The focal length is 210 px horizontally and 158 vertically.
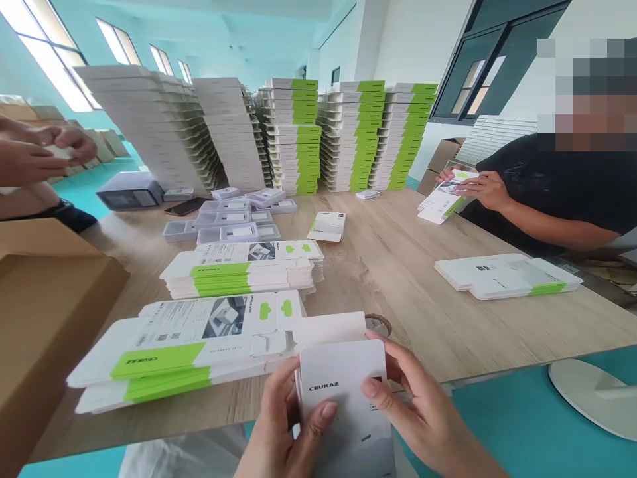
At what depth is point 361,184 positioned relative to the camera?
90.1cm

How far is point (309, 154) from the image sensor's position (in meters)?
0.731

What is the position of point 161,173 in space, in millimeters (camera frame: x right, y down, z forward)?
(-566, -312, 733)

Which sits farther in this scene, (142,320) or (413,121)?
(413,121)

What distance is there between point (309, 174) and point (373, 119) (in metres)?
0.322

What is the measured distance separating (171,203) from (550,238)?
120.7cm

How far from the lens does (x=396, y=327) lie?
0.361 m

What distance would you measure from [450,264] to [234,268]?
0.465m

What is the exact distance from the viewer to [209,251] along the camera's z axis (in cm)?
38.1

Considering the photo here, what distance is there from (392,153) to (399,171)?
0.115 meters

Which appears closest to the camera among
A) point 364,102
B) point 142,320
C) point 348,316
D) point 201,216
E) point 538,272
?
point 348,316

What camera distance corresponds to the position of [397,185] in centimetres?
93.8

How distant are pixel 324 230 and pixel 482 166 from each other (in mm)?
805

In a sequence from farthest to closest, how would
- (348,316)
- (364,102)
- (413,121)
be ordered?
(413,121) > (364,102) > (348,316)

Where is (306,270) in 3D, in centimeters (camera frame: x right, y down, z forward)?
(-2.1, 7.2, 35.0)

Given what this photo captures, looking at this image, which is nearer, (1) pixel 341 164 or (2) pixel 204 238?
(2) pixel 204 238

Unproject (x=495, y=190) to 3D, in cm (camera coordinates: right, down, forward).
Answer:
(48.7, -17.6, 56.4)

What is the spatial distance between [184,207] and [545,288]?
119.0 centimetres

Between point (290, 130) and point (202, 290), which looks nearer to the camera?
point (202, 290)

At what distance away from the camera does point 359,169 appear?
835 mm

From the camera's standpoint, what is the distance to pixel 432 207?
68.3 centimetres

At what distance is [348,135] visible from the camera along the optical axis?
2.394ft

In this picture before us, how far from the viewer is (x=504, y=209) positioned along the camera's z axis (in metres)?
0.582
